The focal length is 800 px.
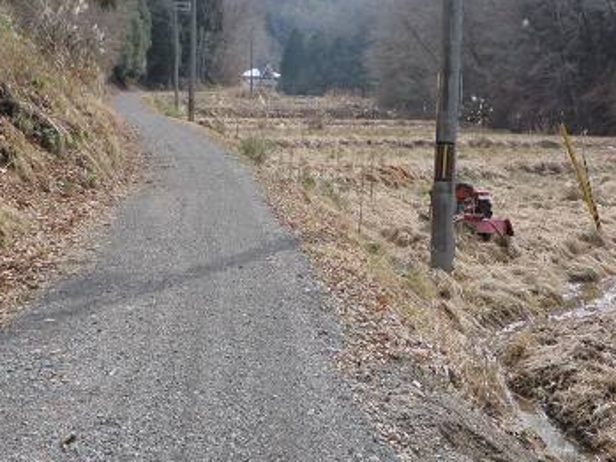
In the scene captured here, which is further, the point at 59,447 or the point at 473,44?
the point at 473,44

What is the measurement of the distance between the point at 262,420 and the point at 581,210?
13188mm

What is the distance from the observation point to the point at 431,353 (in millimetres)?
6703

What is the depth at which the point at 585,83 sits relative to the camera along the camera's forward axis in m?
45.9

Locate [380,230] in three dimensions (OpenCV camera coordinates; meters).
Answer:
(1.18, -0.02, 12.93)

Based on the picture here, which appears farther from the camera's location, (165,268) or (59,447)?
(165,268)

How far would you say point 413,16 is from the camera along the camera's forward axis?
5902cm

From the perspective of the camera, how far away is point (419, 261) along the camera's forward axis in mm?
11176

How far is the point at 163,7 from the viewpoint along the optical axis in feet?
237

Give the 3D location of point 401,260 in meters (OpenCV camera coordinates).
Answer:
(1.30, 0.40, 11.03)

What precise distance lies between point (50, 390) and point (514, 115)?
4675cm

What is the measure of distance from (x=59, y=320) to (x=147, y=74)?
228ft

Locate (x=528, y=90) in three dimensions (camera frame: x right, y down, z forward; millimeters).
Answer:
(13824, -8803, 49215)

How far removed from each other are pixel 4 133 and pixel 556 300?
8.08 m

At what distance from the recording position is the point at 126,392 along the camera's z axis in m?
5.12

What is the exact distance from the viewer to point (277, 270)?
8442 mm

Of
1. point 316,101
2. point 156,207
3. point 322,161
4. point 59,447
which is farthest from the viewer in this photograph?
point 316,101

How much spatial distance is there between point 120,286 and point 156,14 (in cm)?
6905

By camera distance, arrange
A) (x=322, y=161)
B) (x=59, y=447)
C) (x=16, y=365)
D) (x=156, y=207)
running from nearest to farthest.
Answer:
(x=59, y=447)
(x=16, y=365)
(x=156, y=207)
(x=322, y=161)

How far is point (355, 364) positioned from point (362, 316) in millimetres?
1262

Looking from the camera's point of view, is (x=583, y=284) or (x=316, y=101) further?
(x=316, y=101)

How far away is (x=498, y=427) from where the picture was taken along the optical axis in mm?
6342

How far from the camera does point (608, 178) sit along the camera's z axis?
2199 centimetres
